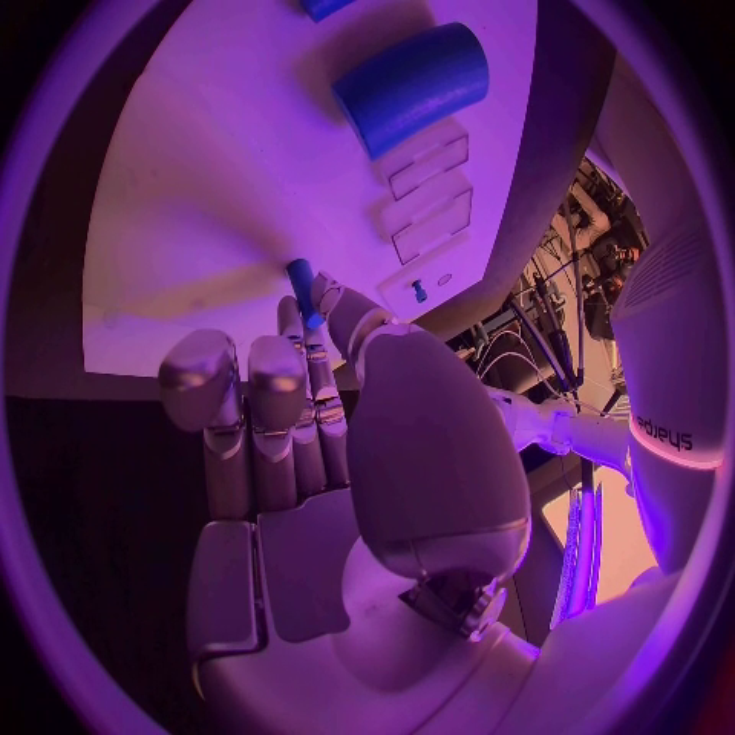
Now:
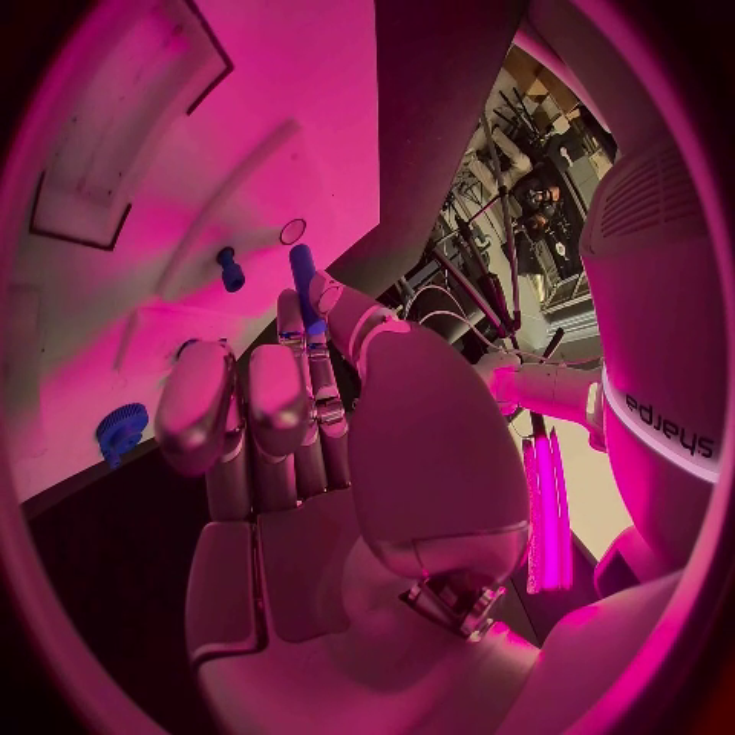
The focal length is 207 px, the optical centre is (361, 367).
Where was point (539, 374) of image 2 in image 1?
[590, 422]
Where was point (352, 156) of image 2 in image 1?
[480, 246]
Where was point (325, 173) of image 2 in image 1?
[466, 253]
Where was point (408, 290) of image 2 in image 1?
[482, 334]
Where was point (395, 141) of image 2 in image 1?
[501, 236]
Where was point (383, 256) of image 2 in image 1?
[476, 301]
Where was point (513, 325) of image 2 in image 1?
[576, 381]
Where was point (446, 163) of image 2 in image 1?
[528, 243]
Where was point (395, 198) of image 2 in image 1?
[494, 265]
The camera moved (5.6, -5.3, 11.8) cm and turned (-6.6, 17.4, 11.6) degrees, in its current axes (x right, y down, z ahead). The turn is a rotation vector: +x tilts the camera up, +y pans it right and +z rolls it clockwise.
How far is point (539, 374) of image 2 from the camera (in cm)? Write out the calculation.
Same point in image 1: (590, 422)
Lens distortion: too large to triangulate
Estimated depth: about 33.8 cm
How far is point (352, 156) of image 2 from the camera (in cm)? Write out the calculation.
Same point in image 1: (480, 246)
Lens distortion: too large to triangulate
Estimated depth: about 11.4 cm
